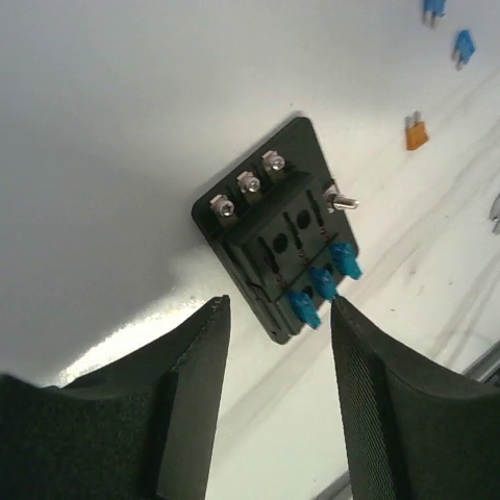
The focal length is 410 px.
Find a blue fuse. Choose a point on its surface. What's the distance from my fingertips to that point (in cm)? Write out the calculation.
Where the fingertips would meet: pixel (263, 300), depth ≈ 15.0 cm
Blue fuse: pixel (344, 255), depth ≈ 18.2 cm
Ahead = object depth - fingertip depth = 18.2 - 15.0 = 3.2 cm
Right of the fingertips ≈ 3.5 cm
Down from the fingertips ≈ -1.6 cm
Straight-line distance = √(ahead² + right² + down²) = √(3.2² + 3.5² + (-1.6)²) = 5.0 cm
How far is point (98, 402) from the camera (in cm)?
4.8
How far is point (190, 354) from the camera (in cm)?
9.2
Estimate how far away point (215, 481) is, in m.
0.19
